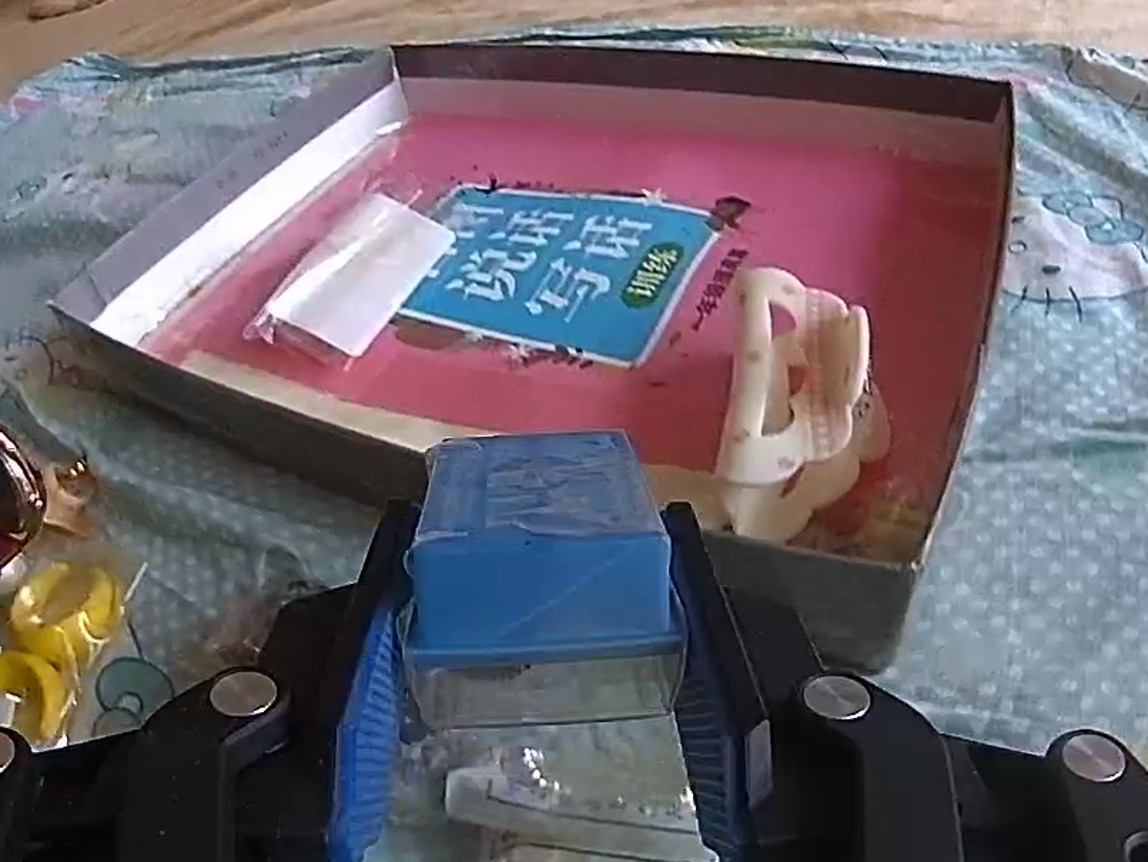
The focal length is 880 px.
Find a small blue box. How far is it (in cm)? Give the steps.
Position in the image: (541, 550)
Edges: (412, 584), (668, 571)
Span in pixels = sqrt((668 - 412)**2 + (584 - 571)**2) = 256 px
Actual span ~ 3.0 cm
Depth = focal length * actual span / span in pixels = 880 * 3.0 / 256 = 10.3 cm
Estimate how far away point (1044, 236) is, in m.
0.271
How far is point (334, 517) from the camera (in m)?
0.236
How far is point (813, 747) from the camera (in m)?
0.073
